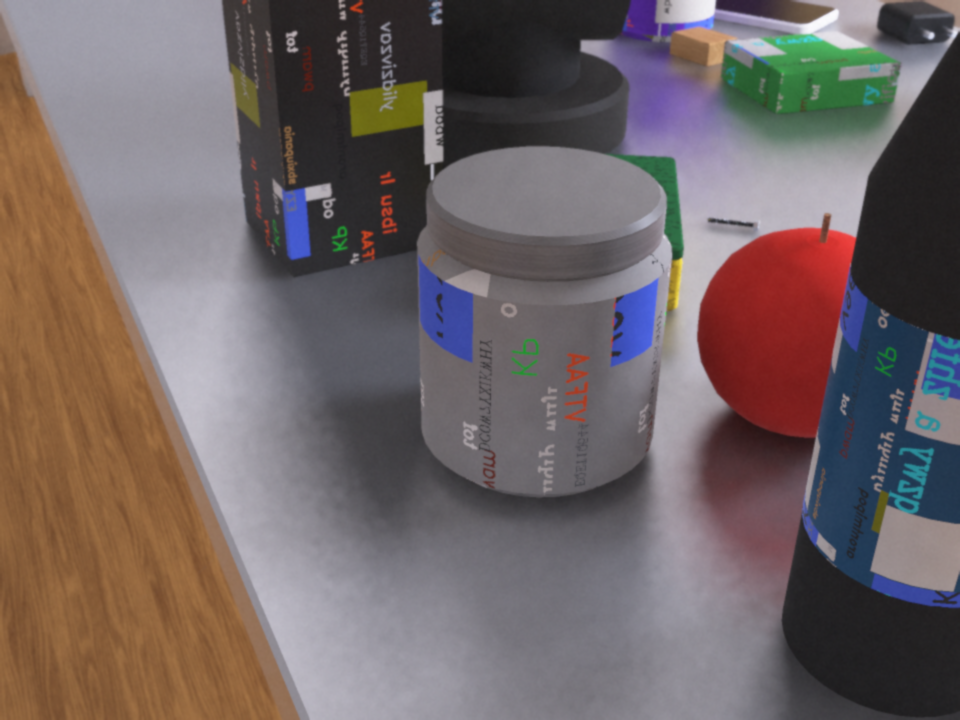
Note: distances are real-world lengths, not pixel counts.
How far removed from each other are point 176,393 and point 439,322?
131 millimetres

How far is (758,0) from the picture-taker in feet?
3.039

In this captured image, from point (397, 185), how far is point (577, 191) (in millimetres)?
177

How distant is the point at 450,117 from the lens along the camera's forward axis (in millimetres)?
614

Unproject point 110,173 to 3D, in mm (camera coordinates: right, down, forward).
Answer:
(-203, -103, 625)

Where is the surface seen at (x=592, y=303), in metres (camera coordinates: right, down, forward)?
(0.034, -0.017, 0.341)

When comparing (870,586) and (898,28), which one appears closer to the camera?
(870,586)

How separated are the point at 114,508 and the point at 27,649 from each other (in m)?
0.226

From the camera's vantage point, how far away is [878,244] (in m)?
0.257

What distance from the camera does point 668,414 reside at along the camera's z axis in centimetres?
42.8

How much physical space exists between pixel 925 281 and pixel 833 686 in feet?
0.408

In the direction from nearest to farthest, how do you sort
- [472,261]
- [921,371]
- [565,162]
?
[921,371], [472,261], [565,162]

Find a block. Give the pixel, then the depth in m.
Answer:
(699, 45), 0.798 m

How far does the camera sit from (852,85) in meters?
0.720

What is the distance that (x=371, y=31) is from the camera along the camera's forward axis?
482 mm

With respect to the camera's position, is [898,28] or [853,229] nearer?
[853,229]

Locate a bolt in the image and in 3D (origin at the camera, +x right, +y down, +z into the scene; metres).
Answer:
(737, 223), at (0.129, -0.068, 0.568)

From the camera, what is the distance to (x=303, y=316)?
1.607 feet

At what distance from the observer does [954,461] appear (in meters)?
0.262
